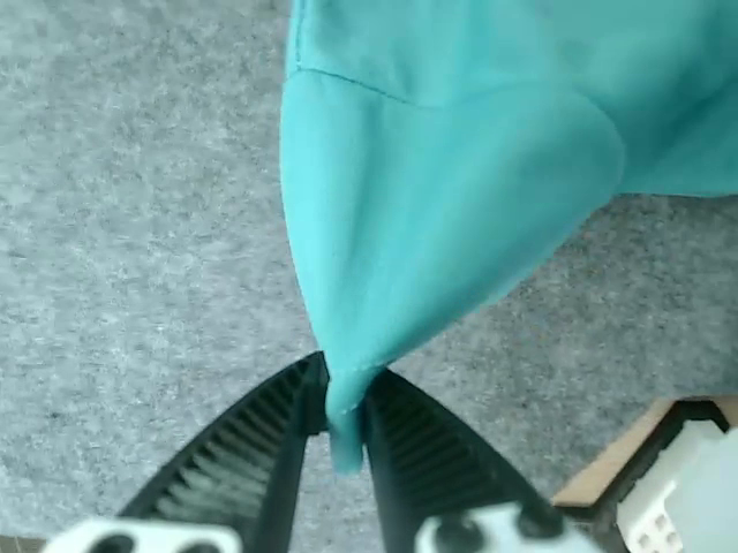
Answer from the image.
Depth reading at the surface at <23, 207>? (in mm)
225 mm.
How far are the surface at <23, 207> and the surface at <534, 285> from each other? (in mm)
215 mm.
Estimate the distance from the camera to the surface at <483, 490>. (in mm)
85 mm.
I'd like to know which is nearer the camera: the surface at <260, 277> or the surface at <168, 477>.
The surface at <168, 477>.
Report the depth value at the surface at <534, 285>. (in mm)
197 mm.
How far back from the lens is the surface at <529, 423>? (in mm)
214 mm.
